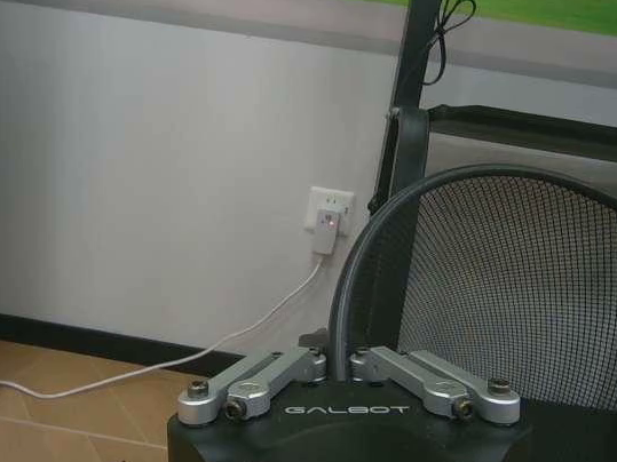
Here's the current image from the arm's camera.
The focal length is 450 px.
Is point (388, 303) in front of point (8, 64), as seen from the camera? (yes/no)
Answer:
yes
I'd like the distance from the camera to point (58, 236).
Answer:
91.5 cm
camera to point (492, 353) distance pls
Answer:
90.8 cm
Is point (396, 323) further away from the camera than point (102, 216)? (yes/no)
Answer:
no
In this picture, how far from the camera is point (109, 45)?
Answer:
83.9 cm
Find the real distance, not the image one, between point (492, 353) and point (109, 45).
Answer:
95.4 cm
